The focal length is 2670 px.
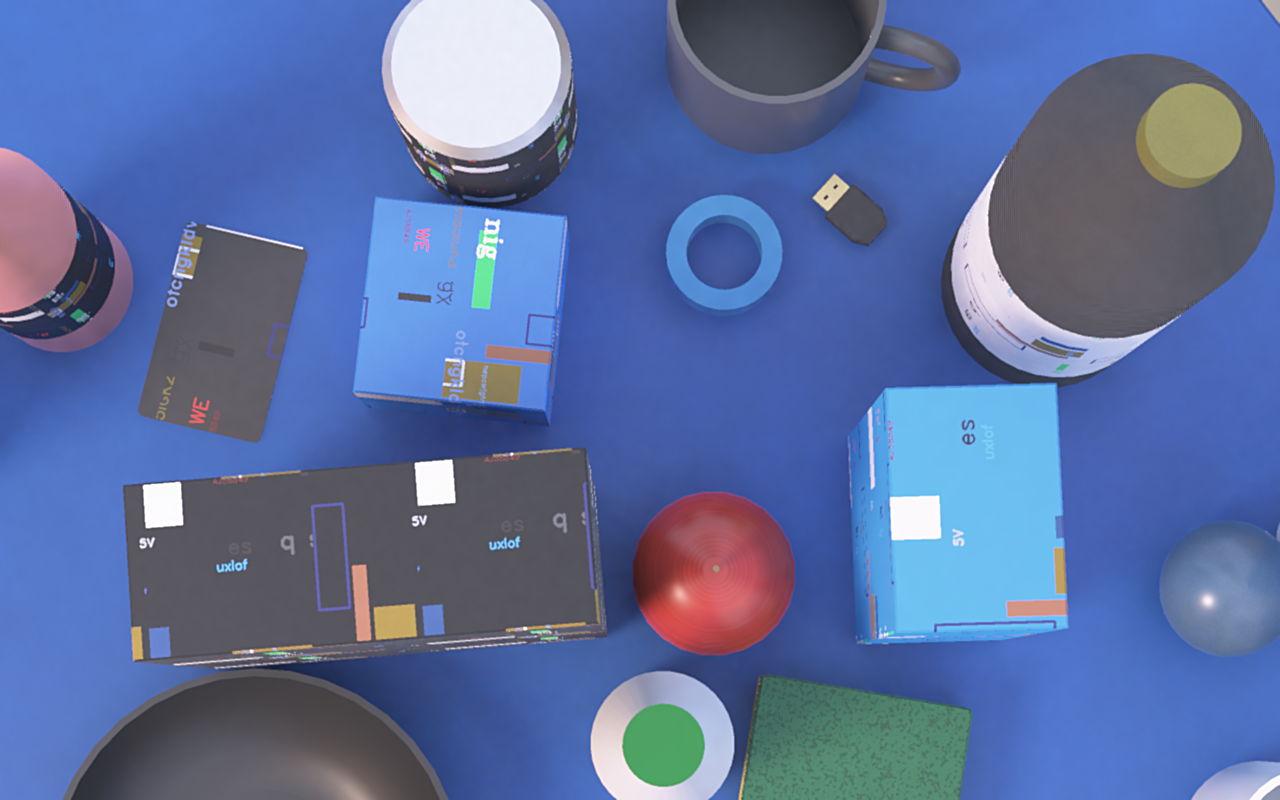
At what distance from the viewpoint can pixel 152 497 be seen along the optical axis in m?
0.932

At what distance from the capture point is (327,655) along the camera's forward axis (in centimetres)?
104.5

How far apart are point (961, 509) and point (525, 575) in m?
0.158

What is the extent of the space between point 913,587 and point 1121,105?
0.623ft

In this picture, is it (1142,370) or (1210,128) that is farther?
(1142,370)

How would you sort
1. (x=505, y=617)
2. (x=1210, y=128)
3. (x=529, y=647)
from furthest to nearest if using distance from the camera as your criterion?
(x=529, y=647), (x=505, y=617), (x=1210, y=128)

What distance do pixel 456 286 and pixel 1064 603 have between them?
28.6 centimetres

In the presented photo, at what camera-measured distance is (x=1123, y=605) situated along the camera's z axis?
112.5cm

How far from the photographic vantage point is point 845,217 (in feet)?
3.725

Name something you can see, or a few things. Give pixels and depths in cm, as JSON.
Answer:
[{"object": "can", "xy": [482, 96], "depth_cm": 103.7}, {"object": "mug", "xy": [788, 65], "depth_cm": 114.7}]

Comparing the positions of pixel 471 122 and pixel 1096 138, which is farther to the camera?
pixel 471 122

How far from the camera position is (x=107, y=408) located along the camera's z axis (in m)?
1.134

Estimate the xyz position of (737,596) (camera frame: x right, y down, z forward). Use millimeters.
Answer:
(39, 78, 1065)

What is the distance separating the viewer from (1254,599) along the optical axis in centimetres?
107.0

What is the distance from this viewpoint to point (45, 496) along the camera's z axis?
1130mm

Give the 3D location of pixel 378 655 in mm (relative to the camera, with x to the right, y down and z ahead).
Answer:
(-109, 106, 1108)

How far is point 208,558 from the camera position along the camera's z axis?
3.051ft

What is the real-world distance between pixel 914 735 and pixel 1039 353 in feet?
0.551
